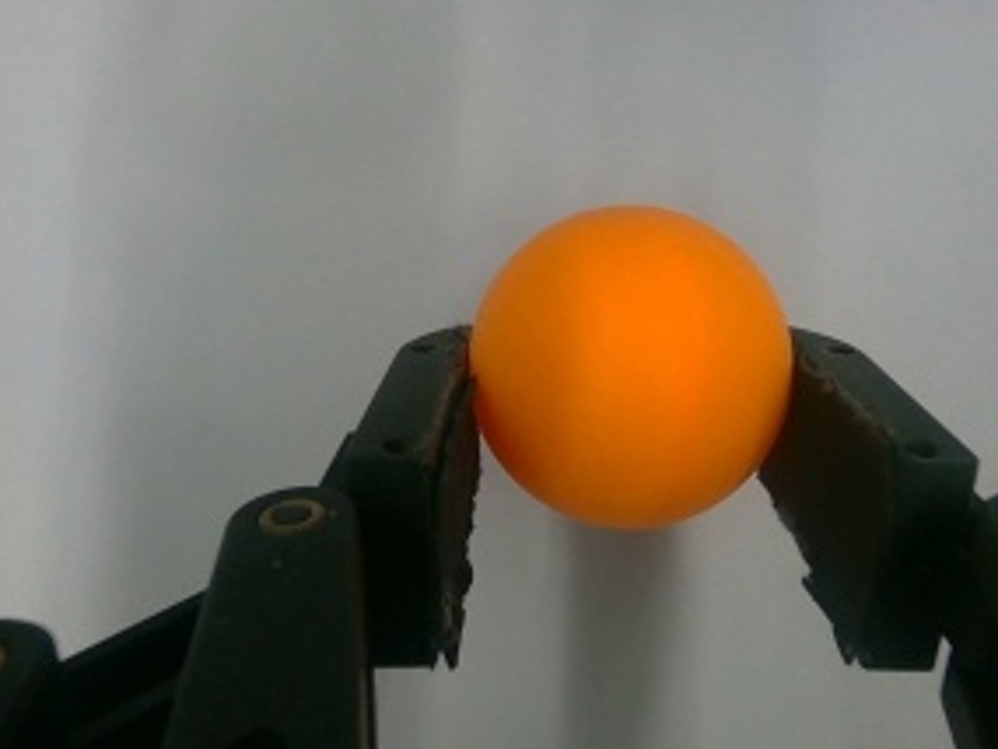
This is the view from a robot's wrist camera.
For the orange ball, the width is 3.3 centimetres.
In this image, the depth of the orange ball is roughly 7.2 centimetres.
